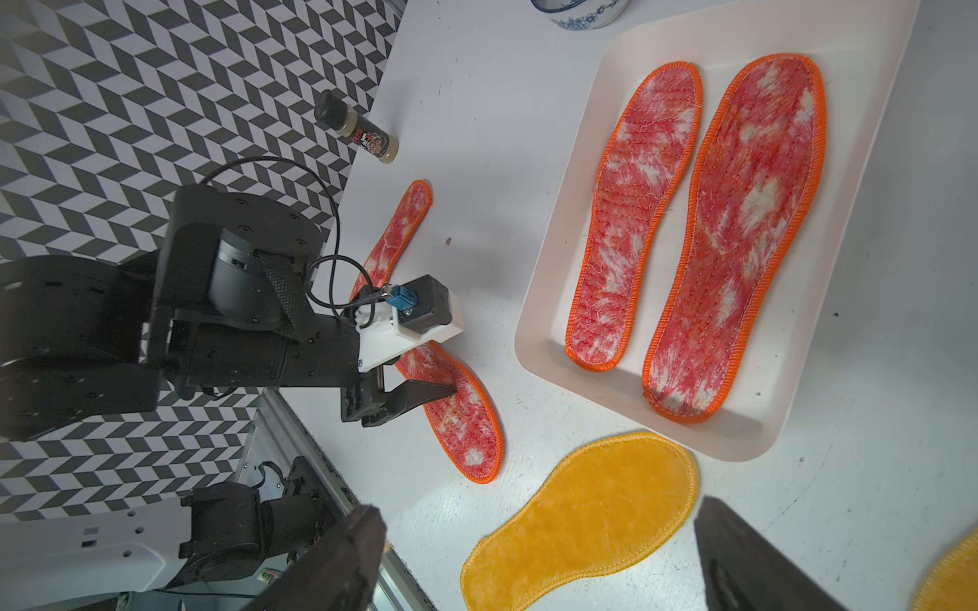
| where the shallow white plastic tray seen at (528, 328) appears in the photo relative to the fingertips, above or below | above |
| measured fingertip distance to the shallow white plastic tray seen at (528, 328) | 0.21 m |
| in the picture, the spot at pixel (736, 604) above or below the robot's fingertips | below |
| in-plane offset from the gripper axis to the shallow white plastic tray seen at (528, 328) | 0.01 m right and 0.05 m down |
